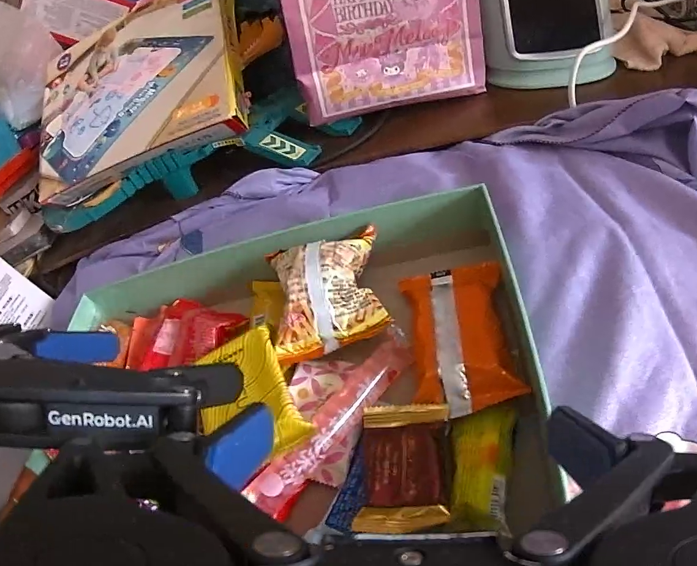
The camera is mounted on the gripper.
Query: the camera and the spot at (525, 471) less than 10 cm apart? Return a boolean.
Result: false
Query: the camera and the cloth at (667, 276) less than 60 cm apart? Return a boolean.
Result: true
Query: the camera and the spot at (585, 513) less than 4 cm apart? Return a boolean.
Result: false
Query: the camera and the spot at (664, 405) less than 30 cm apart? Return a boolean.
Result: true
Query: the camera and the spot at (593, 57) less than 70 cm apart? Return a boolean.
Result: true
